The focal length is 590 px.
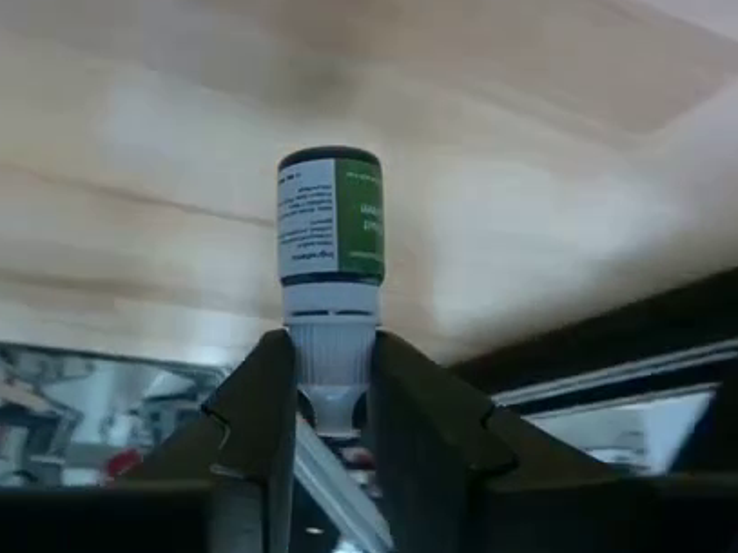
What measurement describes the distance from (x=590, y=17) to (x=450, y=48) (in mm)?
21

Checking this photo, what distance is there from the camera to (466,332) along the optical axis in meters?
0.257

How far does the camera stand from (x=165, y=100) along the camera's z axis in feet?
0.358

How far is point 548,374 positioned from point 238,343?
137mm

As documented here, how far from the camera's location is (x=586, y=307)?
22.8 centimetres

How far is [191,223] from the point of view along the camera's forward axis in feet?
0.521

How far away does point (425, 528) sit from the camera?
0.080 metres

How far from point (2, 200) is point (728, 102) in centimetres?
16.4

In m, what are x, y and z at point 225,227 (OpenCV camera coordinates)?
(-0.040, -0.014, 0.161)

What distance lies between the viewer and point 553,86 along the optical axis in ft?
0.363

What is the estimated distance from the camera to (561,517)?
0.164ft

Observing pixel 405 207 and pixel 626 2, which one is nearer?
pixel 626 2

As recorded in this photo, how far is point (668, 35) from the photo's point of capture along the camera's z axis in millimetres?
100

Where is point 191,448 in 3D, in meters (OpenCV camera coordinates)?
(-0.020, 0.019, 0.064)

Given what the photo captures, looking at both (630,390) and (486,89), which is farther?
(630,390)

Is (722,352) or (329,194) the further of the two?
(722,352)

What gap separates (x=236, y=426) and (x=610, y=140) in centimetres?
9.8

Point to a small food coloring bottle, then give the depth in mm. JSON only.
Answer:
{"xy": [330, 213], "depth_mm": 97}
